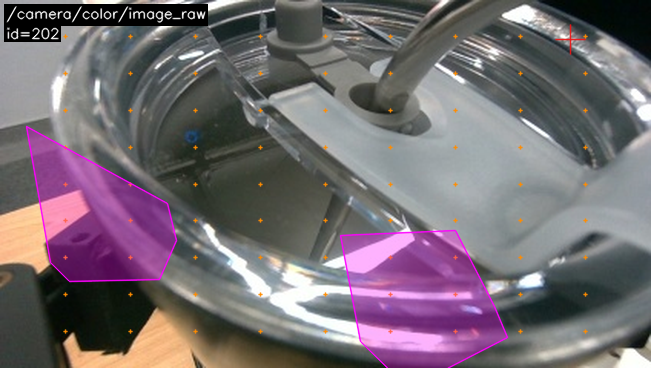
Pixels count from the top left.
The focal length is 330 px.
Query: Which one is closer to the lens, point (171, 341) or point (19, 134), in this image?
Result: point (171, 341)
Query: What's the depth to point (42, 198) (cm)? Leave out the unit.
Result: 119
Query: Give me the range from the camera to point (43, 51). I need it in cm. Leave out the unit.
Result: 128
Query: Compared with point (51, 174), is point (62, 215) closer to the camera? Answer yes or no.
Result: yes
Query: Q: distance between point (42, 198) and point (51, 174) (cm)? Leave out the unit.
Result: 13
